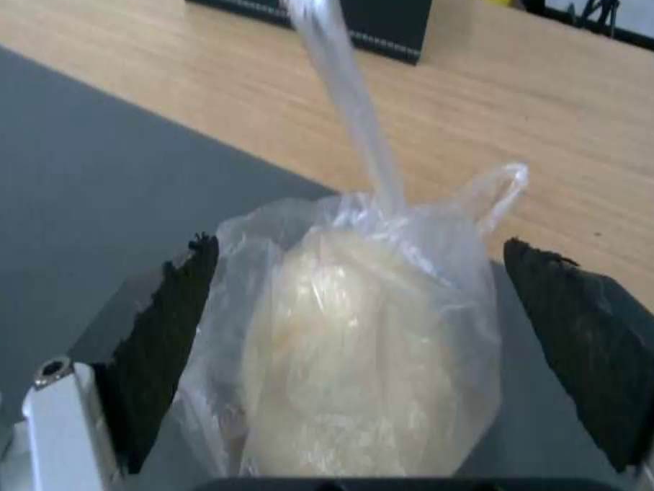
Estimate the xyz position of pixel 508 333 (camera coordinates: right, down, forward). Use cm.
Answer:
(8.6, 3.1, 16.2)

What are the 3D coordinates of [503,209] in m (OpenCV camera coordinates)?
(0.106, -0.016, 0.207)

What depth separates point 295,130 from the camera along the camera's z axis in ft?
0.754

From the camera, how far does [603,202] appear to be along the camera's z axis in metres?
0.217

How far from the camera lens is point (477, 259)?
0.169 metres

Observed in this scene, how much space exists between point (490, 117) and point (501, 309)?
0.131 meters

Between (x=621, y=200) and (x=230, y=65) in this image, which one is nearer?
(x=621, y=200)

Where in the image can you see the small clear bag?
(363, 335)

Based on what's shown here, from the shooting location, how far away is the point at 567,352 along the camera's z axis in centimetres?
9.2

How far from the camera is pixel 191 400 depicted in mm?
135

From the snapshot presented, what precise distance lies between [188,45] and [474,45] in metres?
0.240

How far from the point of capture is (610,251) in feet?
0.643

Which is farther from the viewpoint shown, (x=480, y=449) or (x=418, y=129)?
(x=418, y=129)

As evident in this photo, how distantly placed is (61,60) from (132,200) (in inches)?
5.09

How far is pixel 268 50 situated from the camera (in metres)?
0.278

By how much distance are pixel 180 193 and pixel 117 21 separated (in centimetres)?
16.8

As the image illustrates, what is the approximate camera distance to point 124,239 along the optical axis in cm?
17.6

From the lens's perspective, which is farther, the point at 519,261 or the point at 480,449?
the point at 480,449
